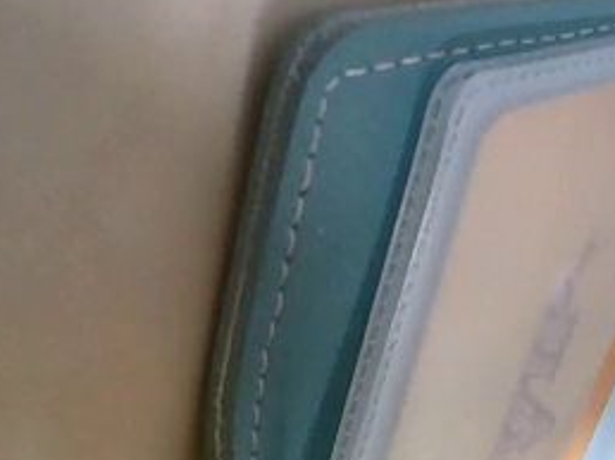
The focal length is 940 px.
Which one is deeper in the image, the spot at pixel (230, 332) or the orange credit card @ (573, 282)? The orange credit card @ (573, 282).
What depth does the camera see the teal card holder @ (322, 210) at? In mm, please. Roughly is fine. Say it as you would aloud. Seventy-one millimetres.
distance the orange credit card @ (573, 282) and the teal card holder @ (322, 210)
In mm, please. Roughly is fine. Say it as you would aloud. Forty-eight millimetres.
depth of the spot at pixel (570, 56)
In mm, please. Roughly is fine. Say it as you would aloud. Eighty-three millimetres.
Depth estimate for the spot at pixel (220, 51), please. In mm, please. Roughly is fine. Say it as you would aloud. Sixty-two millimetres.
More than 40 millimetres between the camera and the spot at pixel (365, 51)? Yes.
How far is the spot at pixel (146, 208) from where the picture was taken? In mm, please. Roughly is fine. Say it as you would aloud. Sixty-four millimetres.
